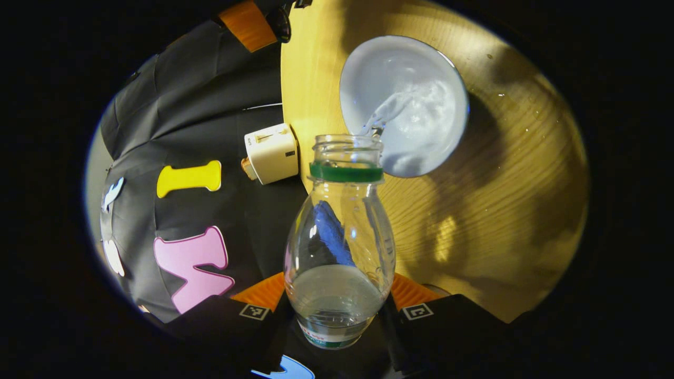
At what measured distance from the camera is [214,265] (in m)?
0.353

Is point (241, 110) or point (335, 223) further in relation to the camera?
point (241, 110)

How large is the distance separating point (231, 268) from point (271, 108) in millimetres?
678

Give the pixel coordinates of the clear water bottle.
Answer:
[339,248]

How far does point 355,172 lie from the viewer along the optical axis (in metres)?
0.072

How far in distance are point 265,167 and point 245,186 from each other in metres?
0.124

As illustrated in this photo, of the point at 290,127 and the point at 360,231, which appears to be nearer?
the point at 360,231

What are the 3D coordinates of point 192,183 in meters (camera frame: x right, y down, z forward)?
(-0.556, -0.038, 0.470)

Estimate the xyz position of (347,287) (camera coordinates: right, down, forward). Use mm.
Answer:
(5, 53, 70)

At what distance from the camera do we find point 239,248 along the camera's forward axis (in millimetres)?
414

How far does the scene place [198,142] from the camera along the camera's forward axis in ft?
1.552

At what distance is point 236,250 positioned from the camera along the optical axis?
0.406 m

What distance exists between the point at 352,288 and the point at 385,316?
2.9 cm

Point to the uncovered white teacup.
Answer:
(421, 79)

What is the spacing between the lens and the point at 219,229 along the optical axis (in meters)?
0.425

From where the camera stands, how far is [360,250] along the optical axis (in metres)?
0.074

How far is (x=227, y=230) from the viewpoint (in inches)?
17.13
